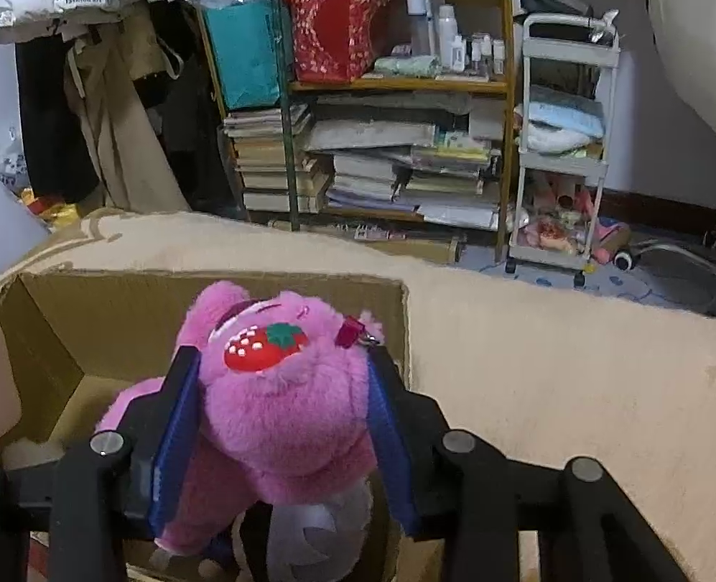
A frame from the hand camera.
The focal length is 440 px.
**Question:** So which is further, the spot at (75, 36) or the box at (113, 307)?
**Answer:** spot at (75, 36)

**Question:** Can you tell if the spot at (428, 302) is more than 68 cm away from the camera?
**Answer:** no

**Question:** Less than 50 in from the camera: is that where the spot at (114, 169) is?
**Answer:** yes

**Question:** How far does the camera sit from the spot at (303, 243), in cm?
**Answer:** 45.0

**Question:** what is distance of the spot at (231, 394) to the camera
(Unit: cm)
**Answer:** 9.8

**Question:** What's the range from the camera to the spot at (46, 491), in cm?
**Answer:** 6.1

